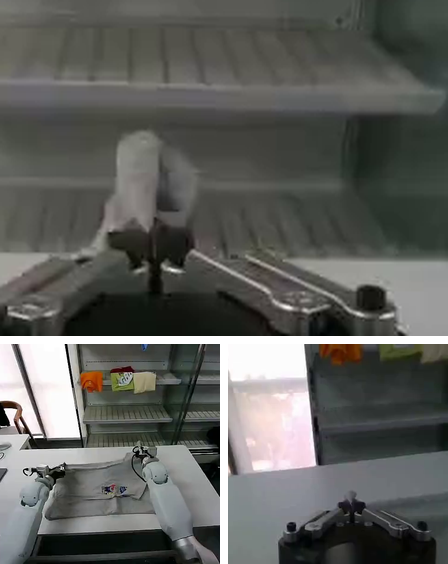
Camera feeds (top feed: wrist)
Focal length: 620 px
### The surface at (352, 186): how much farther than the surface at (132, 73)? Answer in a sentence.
Compared with the surface at (132, 73), the surface at (352, 186) is farther from the lens by 462 mm.

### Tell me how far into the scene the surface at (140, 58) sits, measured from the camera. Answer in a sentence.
The distance between the lens and the surface at (140, 58) is 1021 mm.

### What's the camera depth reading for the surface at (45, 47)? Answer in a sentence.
The surface at (45, 47) appears at a camera distance of 1043 mm.

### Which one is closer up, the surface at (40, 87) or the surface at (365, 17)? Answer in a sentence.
Comparing how far the surface at (40, 87) and the surface at (365, 17) are from the camera, the nearer is the surface at (40, 87).

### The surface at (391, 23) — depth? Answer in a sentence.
The distance from the camera to the surface at (391, 23) comes out to 1201 mm.

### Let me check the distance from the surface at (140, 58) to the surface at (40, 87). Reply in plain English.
Straight-line distance, the surface at (140, 58) to the surface at (40, 87): 198 mm.

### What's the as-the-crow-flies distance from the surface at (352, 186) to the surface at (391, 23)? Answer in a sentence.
The distance of the surface at (352, 186) from the surface at (391, 23) is about 382 mm.

